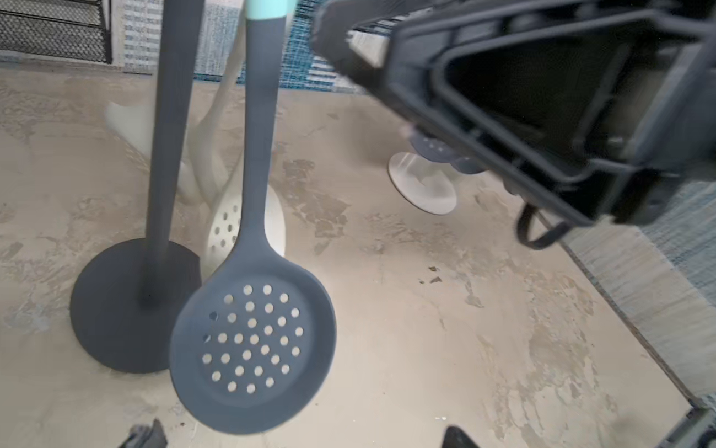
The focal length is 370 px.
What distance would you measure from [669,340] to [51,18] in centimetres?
105.0

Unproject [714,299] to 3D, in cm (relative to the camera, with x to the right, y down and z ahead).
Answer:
(54.3, 11.1, 67.0)

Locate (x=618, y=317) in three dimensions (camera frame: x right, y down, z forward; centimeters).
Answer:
(43.9, 15.2, 71.5)

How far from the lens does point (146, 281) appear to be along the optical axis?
0.31 meters

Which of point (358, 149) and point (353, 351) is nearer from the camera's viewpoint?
point (353, 351)

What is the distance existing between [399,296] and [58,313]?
1.260 ft

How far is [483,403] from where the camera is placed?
468mm

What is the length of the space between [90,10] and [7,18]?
0.10 metres

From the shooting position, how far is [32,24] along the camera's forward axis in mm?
420

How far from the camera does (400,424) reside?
399 millimetres

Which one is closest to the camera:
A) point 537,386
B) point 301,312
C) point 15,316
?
point 301,312

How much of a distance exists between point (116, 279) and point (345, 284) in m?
0.26

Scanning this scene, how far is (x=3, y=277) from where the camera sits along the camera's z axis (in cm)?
28.8

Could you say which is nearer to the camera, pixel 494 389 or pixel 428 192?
pixel 494 389

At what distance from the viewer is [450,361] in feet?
1.58

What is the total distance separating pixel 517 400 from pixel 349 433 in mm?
243

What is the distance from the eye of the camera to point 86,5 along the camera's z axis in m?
0.44

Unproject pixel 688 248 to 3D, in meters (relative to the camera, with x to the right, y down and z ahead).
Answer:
(0.517, 0.037, 0.684)

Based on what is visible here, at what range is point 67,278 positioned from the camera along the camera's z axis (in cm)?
31.4

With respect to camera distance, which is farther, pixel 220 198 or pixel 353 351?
pixel 353 351

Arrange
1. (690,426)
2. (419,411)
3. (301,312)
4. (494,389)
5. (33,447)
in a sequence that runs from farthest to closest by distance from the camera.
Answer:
(690,426) > (494,389) > (419,411) > (33,447) > (301,312)

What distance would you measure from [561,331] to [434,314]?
23.6 cm

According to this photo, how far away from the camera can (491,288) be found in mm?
604
